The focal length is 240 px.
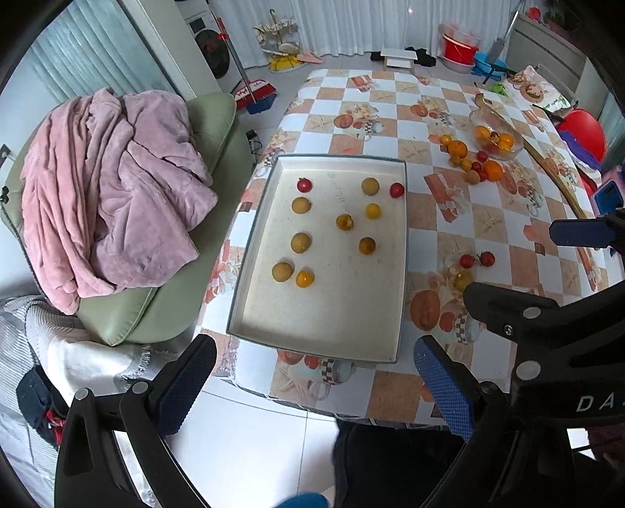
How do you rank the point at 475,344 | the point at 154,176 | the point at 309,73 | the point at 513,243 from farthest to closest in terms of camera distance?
the point at 309,73 > the point at 154,176 > the point at 513,243 > the point at 475,344

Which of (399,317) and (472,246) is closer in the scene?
(399,317)

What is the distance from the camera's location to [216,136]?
69.5 cm

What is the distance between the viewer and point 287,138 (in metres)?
0.423

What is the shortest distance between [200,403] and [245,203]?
898mm

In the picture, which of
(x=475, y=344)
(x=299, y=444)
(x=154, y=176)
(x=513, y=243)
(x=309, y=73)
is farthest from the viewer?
(x=309, y=73)

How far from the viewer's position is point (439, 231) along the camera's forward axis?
312mm

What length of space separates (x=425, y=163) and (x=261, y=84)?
143.2cm

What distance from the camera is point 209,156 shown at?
68.5cm

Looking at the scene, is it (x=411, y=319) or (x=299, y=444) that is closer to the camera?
(x=411, y=319)

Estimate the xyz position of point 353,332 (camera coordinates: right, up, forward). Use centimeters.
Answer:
(4.7, -8.0, 28.6)

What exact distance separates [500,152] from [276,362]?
50.9 centimetres

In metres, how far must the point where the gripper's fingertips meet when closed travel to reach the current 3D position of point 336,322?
0.169

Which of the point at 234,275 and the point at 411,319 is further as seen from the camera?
the point at 234,275

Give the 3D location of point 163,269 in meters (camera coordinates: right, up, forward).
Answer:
(-0.399, -0.007, 0.544)

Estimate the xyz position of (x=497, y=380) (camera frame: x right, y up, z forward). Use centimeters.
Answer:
(24.0, -14.9, 22.3)

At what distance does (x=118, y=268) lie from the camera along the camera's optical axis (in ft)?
1.441

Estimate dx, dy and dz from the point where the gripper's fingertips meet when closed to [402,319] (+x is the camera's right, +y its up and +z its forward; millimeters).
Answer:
(98, -24, 122)

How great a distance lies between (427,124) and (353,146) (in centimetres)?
17.6

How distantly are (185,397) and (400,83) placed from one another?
70.5 centimetres

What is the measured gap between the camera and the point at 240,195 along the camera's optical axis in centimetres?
92.6

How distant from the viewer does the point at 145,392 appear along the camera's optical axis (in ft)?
0.200

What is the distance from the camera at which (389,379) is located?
0.259 m

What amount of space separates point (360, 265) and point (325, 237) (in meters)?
0.064

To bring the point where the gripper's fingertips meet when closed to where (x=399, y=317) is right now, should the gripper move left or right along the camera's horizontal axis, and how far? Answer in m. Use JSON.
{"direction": "right", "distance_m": 0.097}

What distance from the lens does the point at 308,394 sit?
0.886 feet

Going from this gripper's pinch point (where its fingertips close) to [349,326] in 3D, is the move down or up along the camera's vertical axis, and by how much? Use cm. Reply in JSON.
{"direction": "down", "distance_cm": 3.9}
